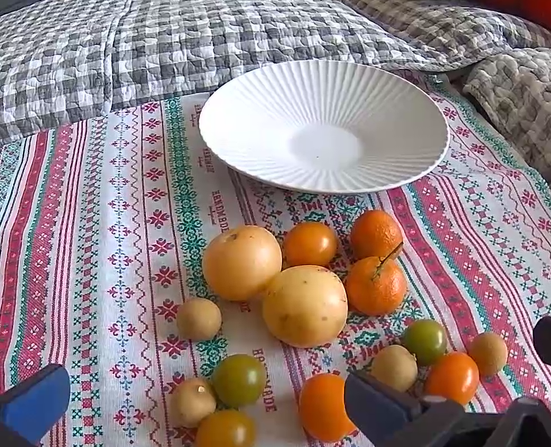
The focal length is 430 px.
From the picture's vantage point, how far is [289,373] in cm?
23.9

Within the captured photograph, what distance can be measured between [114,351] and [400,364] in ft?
0.558

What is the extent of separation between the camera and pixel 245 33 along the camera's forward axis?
0.461 meters

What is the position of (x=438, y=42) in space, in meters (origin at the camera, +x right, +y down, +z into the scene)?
(0.210, -0.229, 0.478)

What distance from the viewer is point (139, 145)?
0.397 metres

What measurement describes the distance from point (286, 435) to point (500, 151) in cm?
33.5

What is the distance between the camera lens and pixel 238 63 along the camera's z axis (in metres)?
0.449

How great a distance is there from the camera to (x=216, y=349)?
25.0cm

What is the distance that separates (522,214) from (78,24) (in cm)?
58.6

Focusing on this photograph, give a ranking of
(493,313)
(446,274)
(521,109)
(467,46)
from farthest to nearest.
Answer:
(467,46), (521,109), (446,274), (493,313)

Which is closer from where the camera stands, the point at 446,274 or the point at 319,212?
the point at 446,274

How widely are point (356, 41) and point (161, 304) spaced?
368 millimetres

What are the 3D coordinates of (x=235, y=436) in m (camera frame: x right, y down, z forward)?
(-0.017, 0.106, 0.195)

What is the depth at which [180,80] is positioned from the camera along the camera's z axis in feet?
1.461

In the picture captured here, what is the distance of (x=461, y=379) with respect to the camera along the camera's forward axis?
209mm

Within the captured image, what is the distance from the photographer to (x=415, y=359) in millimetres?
225

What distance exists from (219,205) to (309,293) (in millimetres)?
126

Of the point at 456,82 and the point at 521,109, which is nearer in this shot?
the point at 521,109

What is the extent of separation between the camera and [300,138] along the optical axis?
15.41 inches

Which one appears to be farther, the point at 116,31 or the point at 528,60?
the point at 116,31

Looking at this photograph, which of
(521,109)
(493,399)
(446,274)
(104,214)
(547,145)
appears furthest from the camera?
(521,109)

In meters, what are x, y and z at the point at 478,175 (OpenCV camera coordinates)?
(0.177, -0.045, 0.342)

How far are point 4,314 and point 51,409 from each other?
0.651 ft
